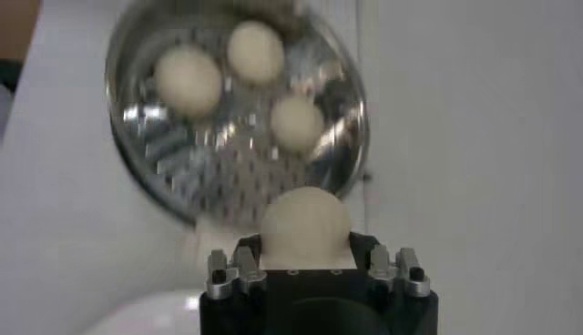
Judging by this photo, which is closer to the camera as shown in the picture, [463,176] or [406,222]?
[406,222]

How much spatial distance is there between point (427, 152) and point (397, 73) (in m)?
0.194

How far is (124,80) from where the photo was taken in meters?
0.314

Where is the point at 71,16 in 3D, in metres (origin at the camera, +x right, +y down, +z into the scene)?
(-0.347, -0.244, 0.464)

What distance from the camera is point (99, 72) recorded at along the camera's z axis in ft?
1.519

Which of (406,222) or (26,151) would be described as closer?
(26,151)

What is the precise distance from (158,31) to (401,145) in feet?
1.717

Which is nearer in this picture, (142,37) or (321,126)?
(142,37)

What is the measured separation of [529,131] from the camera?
781 millimetres

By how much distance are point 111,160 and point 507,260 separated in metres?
0.894

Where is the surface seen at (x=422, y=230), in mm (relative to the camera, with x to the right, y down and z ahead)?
(281, 126, 654)

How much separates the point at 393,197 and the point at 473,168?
0.263 metres

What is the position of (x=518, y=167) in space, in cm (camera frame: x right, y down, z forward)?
(59.1, -1.6, 78.0)

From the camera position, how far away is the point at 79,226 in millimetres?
407

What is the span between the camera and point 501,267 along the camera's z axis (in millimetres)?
734

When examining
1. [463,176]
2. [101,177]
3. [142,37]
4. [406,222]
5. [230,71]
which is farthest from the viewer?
[463,176]

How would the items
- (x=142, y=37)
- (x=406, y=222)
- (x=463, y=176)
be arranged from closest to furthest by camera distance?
(x=142, y=37), (x=406, y=222), (x=463, y=176)

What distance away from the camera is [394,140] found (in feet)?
2.174

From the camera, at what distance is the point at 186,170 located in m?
0.341

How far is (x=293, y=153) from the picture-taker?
397mm

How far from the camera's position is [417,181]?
680 mm

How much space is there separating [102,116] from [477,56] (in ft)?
2.745

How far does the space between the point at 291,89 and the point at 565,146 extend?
819 millimetres
